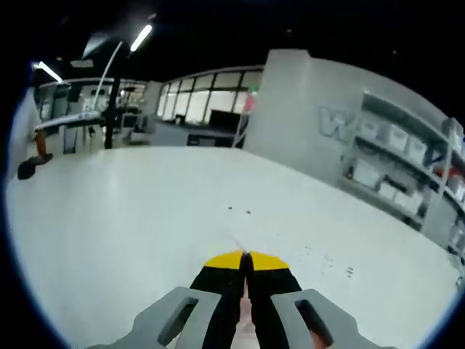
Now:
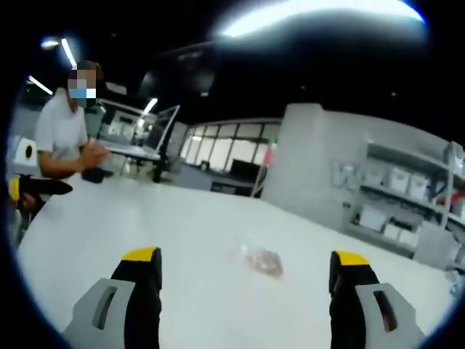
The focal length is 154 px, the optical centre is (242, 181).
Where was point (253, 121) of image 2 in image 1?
[231, 70]
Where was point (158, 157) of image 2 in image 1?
[95, 115]
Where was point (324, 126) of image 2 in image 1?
[312, 73]
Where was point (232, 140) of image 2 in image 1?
[210, 92]
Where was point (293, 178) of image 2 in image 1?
[278, 126]
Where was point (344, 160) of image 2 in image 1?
[336, 109]
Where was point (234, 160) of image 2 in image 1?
[212, 111]
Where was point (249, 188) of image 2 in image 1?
[230, 138]
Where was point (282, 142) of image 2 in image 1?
[264, 89]
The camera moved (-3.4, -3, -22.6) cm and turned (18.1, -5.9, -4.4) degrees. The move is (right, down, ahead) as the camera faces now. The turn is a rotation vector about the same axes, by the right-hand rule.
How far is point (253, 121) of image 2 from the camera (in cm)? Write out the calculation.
In image 1: (231, 70)
Lens distortion: too large to triangulate
Depth: about 423.4 cm
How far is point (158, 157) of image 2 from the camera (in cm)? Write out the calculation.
In image 1: (95, 115)
Lens distortion: too large to triangulate
Depth: about 60.1 cm
